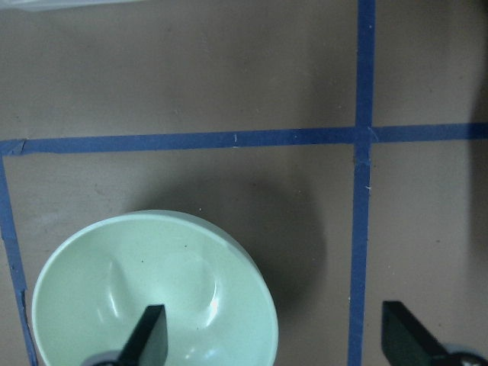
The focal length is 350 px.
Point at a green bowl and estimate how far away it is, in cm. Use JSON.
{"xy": [153, 282], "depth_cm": 24.3}
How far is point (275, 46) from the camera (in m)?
0.207
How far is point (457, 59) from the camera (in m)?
0.204
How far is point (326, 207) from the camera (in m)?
0.228
